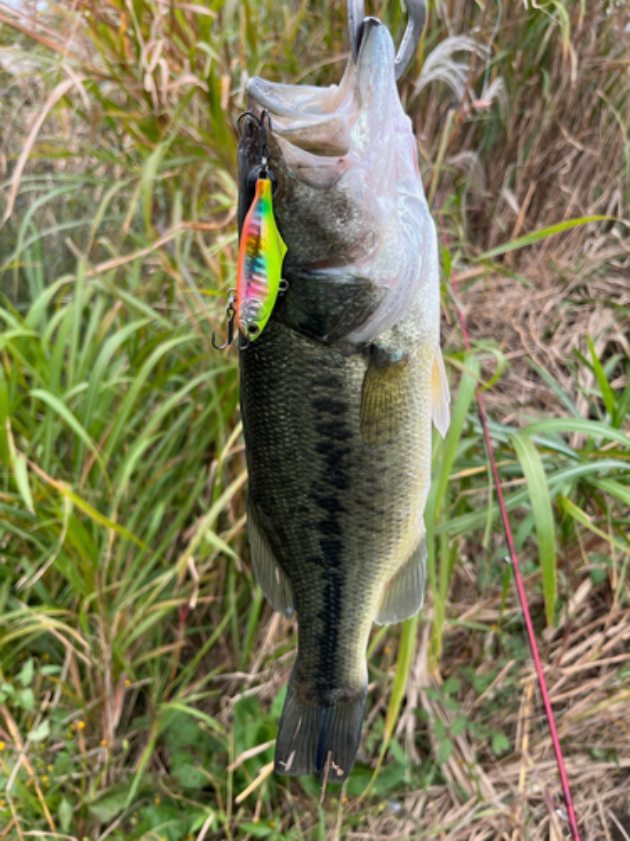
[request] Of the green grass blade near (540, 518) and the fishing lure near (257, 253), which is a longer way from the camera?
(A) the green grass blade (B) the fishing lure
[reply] (A)
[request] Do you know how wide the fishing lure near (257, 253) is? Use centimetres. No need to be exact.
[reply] 2cm
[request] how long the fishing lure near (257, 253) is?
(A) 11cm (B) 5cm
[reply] (A)
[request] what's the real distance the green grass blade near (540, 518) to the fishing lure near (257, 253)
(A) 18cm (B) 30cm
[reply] (B)
